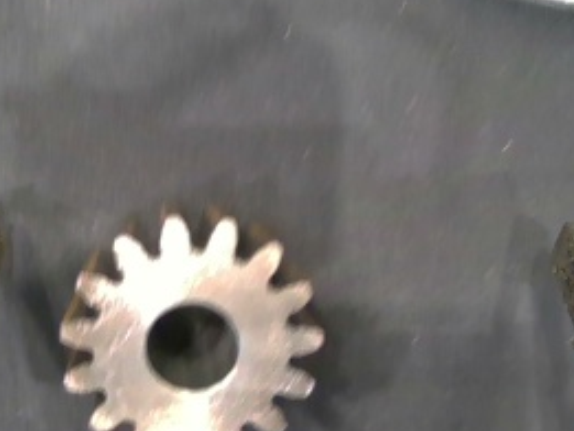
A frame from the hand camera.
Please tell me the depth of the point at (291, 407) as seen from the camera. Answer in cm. Maybe 14.6 cm.
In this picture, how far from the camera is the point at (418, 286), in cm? 14.8 cm or so.
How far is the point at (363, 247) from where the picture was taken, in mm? Somewhere near 144 mm.
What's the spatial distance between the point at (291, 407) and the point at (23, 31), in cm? Somewhere around 9.0 cm.
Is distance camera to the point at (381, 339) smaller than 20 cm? yes
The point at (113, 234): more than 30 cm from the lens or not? no
